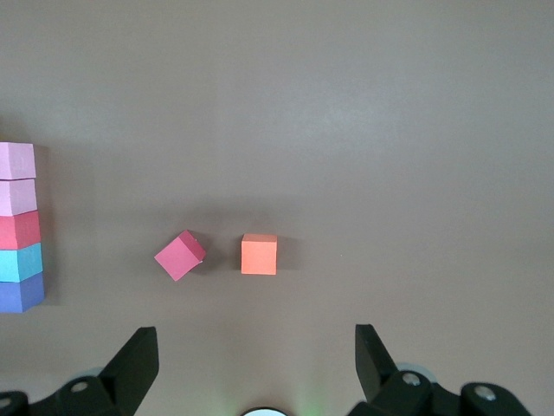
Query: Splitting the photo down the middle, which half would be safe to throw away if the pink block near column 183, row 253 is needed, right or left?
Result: right
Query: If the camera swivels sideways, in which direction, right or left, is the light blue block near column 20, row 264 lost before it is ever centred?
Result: right
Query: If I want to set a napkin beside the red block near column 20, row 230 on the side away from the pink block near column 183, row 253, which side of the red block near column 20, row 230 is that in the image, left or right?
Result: left
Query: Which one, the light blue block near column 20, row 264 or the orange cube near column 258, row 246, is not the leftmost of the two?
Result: the orange cube
